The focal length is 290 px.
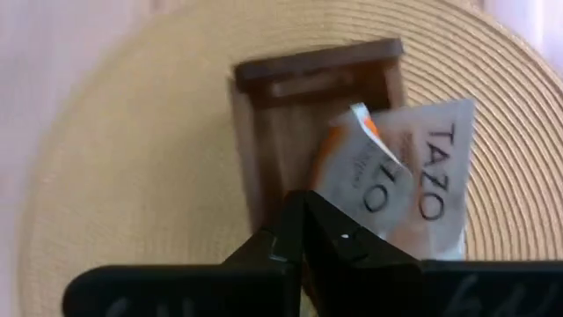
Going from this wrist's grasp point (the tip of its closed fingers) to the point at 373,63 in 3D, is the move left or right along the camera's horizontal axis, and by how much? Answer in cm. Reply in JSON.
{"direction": "right", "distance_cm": 2.9}

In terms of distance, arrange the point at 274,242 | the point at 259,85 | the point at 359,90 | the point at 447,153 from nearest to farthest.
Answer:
the point at 274,242 < the point at 447,153 < the point at 259,85 < the point at 359,90

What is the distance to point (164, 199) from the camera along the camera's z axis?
0.173m

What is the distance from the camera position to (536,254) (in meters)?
0.170

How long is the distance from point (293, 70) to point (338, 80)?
0.029 meters

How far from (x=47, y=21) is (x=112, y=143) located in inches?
3.60

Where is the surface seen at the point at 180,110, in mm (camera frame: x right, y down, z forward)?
(-61, -28, 177)

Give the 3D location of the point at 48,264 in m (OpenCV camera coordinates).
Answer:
(-0.139, 0.065, 0.170)

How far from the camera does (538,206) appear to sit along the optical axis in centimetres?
17.1

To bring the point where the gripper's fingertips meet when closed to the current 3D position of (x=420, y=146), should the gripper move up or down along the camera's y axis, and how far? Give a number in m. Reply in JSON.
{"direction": "up", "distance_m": 0.022}

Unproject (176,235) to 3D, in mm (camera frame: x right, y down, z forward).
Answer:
(-62, 48, 171)

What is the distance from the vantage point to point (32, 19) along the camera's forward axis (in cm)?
18.2

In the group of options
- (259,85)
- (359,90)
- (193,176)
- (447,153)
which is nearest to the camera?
(447,153)

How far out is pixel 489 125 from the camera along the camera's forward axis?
17.6 cm

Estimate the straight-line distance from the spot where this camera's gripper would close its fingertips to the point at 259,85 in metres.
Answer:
0.053

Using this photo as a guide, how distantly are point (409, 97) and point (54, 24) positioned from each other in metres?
0.230

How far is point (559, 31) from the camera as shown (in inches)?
7.11

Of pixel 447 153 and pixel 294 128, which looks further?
pixel 294 128

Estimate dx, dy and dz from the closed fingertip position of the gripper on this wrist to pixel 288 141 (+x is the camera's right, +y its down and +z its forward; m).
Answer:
(-0.005, -0.027, 0.058)

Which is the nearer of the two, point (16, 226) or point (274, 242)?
point (274, 242)

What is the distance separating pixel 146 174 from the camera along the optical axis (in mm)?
174

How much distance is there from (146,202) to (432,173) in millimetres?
155

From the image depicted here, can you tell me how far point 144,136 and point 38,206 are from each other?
78 millimetres

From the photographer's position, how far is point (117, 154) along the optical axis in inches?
6.89

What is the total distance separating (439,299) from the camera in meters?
0.034

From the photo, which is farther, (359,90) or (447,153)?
(359,90)

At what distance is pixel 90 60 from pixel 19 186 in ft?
0.293
